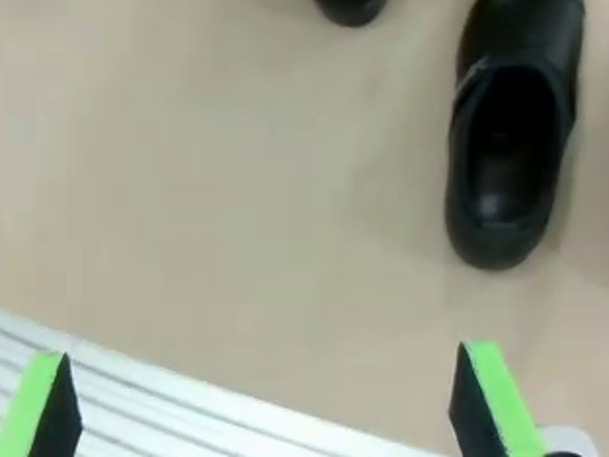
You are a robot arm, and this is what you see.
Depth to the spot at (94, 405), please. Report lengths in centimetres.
Somewhere near 68.9 centimetres.
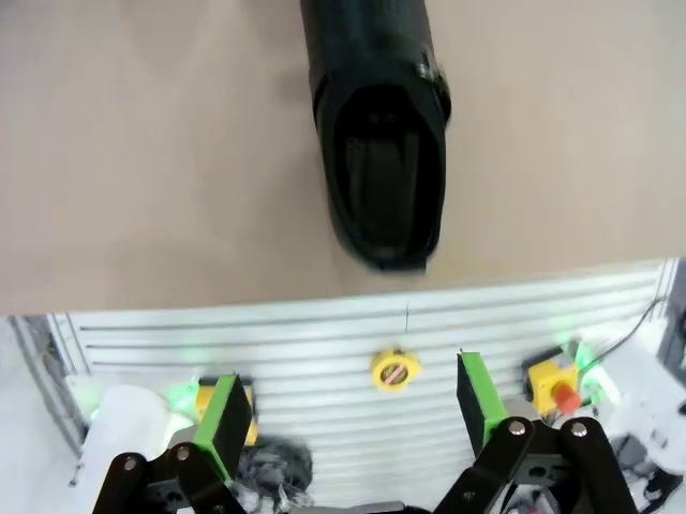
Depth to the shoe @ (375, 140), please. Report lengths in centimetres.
Somewhere near 19.6 centimetres.
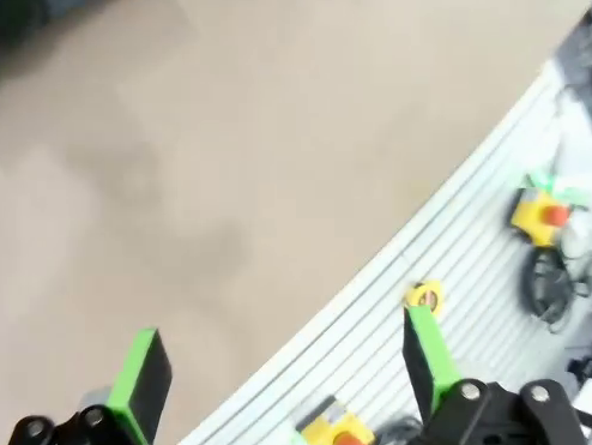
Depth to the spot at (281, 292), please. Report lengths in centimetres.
Somewhere near 42.2 centimetres.
